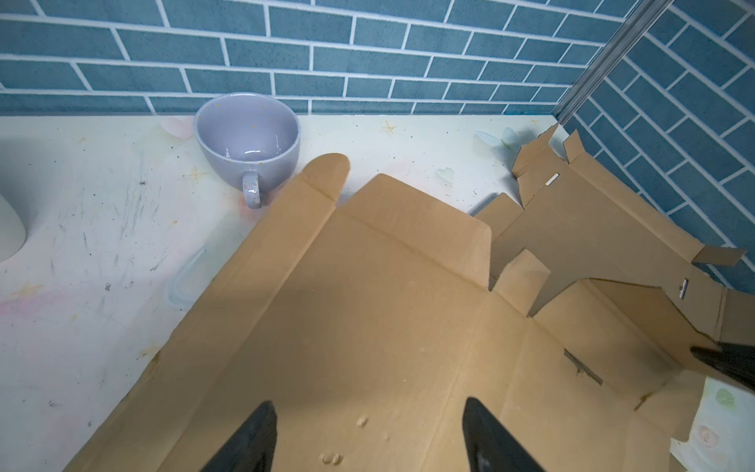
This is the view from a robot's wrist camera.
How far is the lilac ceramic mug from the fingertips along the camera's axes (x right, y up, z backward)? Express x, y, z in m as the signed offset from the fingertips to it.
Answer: (-0.166, 0.217, -0.275)
